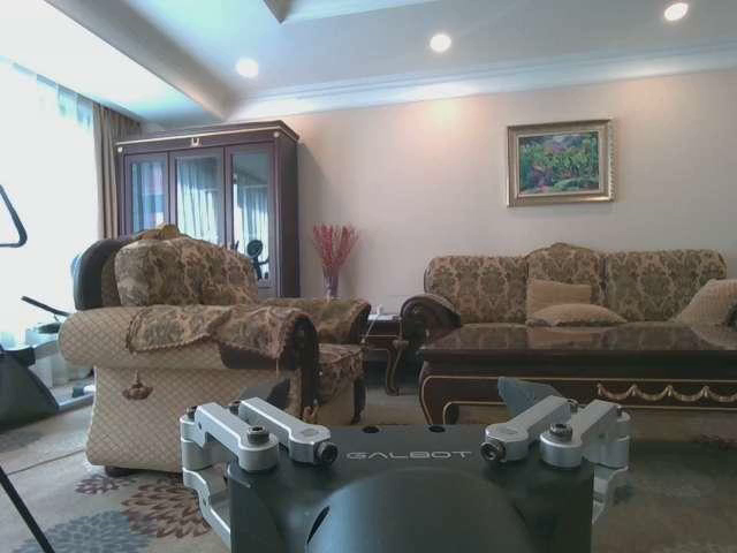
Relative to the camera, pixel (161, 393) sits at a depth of 171 centimetres.
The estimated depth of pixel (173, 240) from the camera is 200 centimetres.
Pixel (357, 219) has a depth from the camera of 391 centimetres.
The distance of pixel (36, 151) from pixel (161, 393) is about 278 centimetres.
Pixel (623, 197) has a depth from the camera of 349 centimetres.
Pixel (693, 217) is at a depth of 339 centimetres.
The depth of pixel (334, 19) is 299 centimetres.
